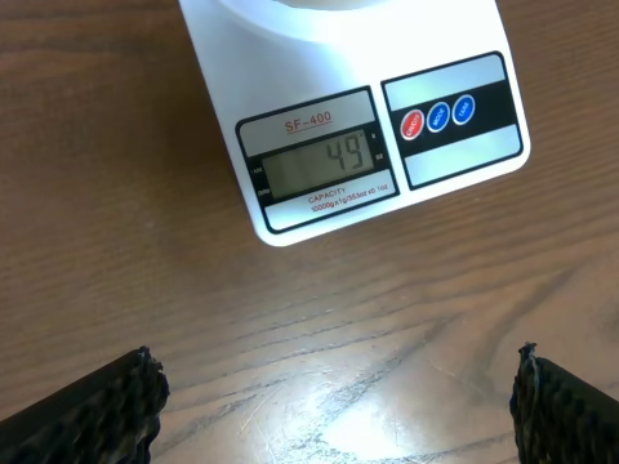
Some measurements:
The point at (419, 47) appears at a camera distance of 20 cm.
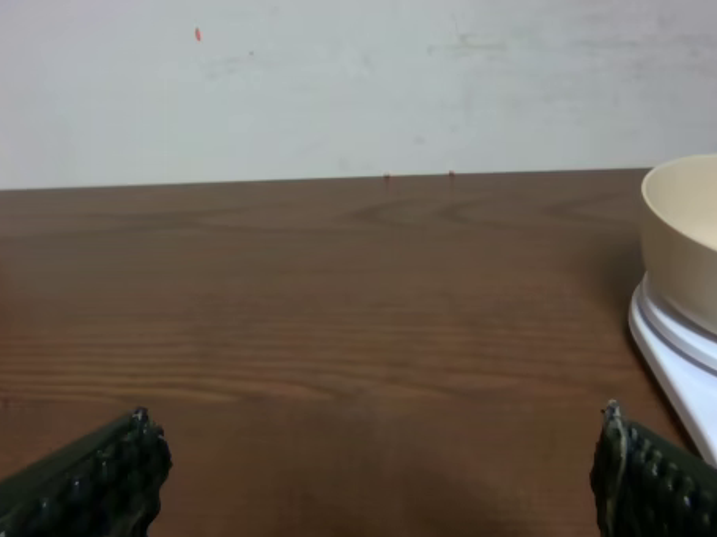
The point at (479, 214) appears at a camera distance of 51 cm.
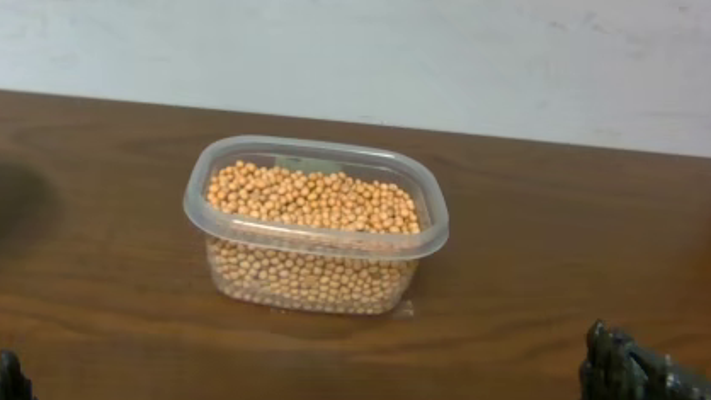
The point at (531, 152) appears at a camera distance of 62 cm.
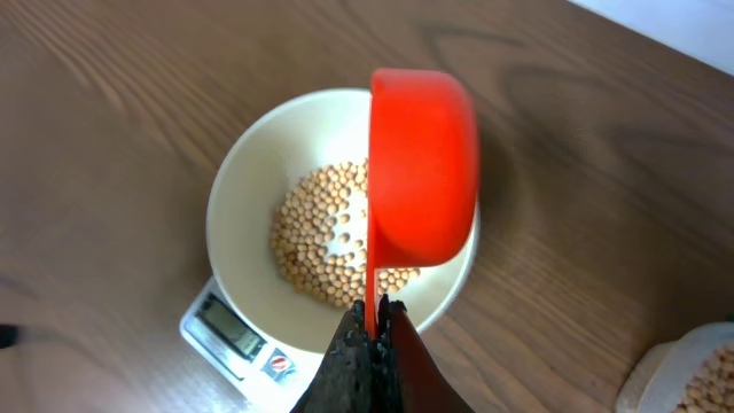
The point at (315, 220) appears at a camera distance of 29 cm.
